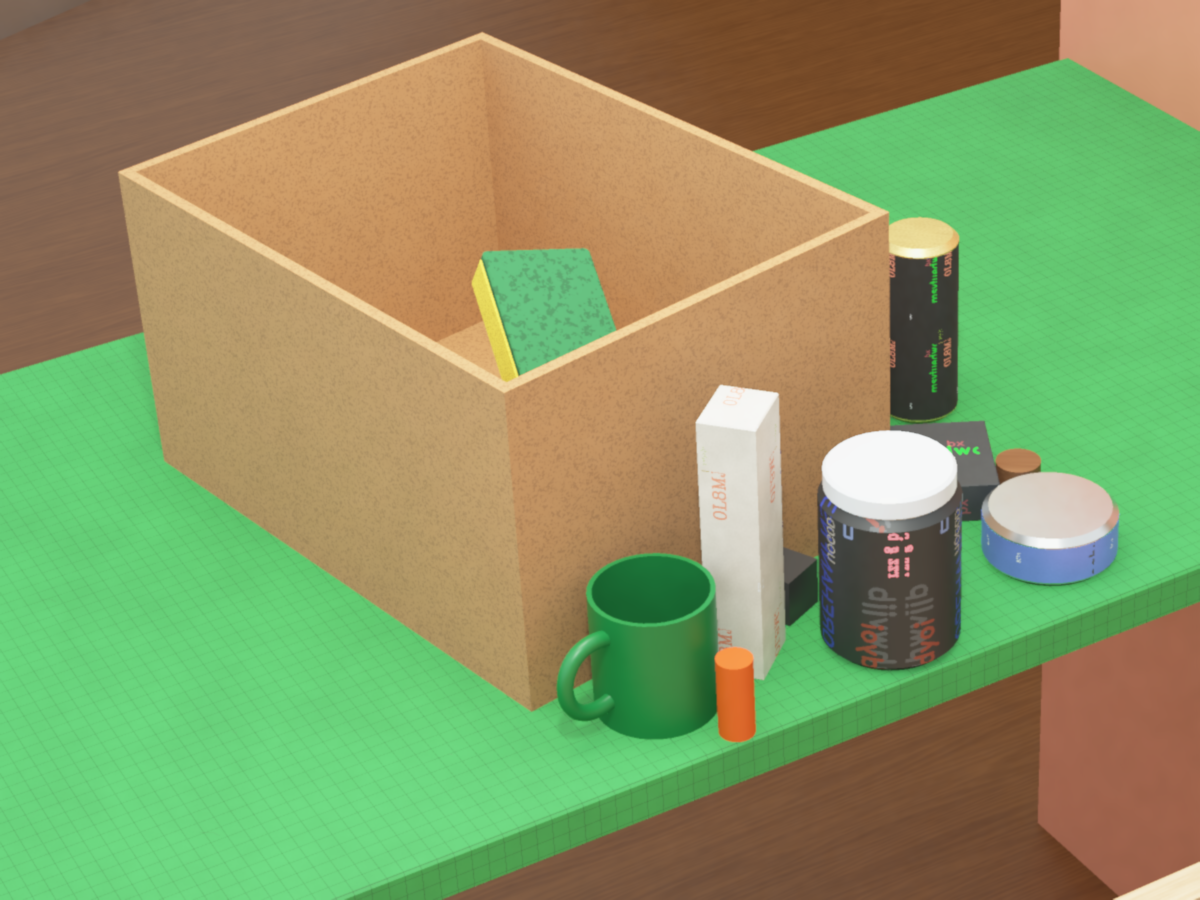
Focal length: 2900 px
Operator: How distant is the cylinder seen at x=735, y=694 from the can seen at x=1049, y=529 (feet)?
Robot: 0.8
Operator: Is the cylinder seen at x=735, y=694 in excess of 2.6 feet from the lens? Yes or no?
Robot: Yes.
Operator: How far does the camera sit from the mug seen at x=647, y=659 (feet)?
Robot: 5.4
